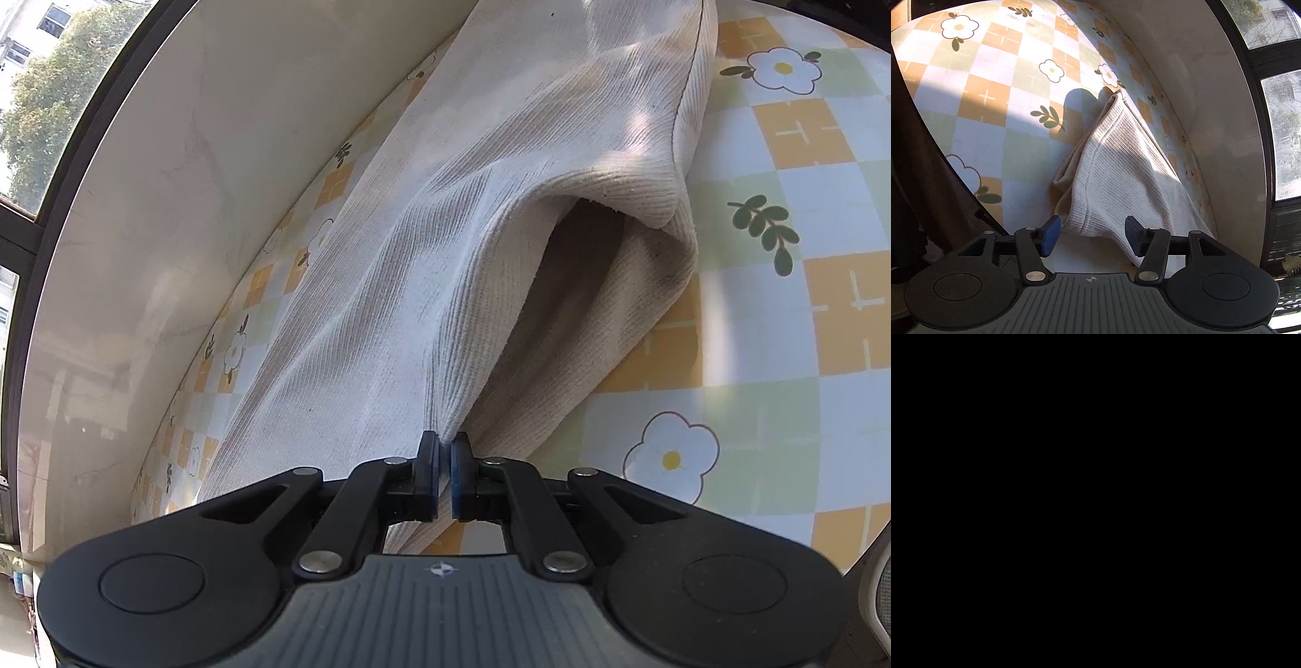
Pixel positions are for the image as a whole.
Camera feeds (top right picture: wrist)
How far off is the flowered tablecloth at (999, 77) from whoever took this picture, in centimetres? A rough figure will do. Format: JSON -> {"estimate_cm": 20}
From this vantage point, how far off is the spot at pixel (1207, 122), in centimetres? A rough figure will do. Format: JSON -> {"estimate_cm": 50}
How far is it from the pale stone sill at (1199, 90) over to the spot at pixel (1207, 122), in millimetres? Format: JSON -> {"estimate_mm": 103}
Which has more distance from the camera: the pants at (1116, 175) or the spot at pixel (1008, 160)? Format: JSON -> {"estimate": "pants at (1116, 175)"}
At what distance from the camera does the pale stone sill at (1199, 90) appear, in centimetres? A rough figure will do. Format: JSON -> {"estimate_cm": 46}
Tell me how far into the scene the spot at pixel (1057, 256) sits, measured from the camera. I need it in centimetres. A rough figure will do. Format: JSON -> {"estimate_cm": 21}
